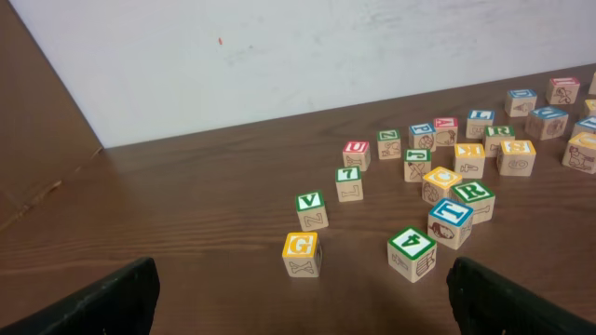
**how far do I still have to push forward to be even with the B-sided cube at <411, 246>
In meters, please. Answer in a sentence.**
Counting only the direction the gripper points, the B-sided cube at <411, 246> is ahead of the jaw tips by 0.130 m.

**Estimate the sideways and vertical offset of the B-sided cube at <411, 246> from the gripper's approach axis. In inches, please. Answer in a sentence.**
To line the gripper up with the B-sided cube at <411, 246> in its own frame, it should move 3.7 in right and 3.9 in down.

